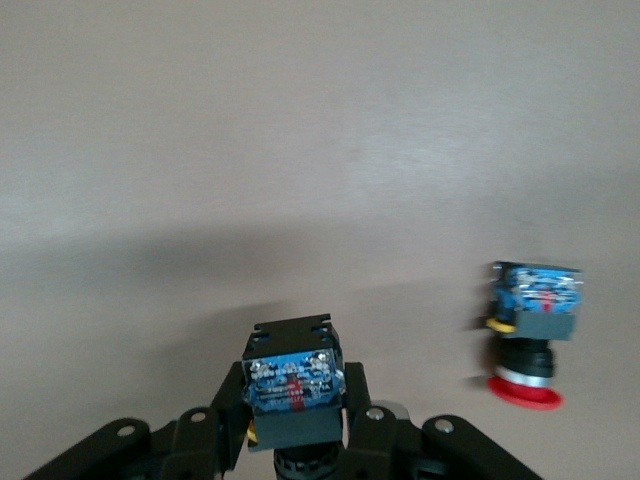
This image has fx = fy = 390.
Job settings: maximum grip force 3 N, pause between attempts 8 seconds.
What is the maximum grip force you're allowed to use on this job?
The maximum grip force is 3 N.
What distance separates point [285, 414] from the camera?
13.9 cm
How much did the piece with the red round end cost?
I can't tell from the photo.
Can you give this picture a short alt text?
Black robot parts with a blue-patterned module sit in front of a plain grey surface, with a similar module ending in a red disc off to the right.
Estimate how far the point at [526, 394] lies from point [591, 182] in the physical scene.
12.9 cm
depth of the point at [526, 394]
20.8 cm
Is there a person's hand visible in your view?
No, there isn't.
